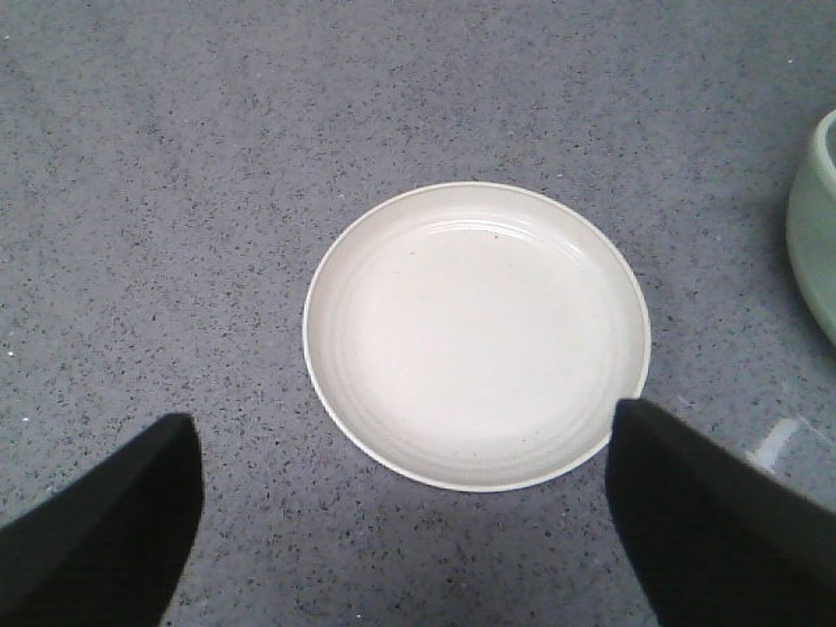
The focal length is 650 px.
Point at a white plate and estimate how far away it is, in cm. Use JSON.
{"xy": [477, 332], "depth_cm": 38.9}
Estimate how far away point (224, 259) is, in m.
0.435
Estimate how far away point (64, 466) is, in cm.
36.8
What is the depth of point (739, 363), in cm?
38.0
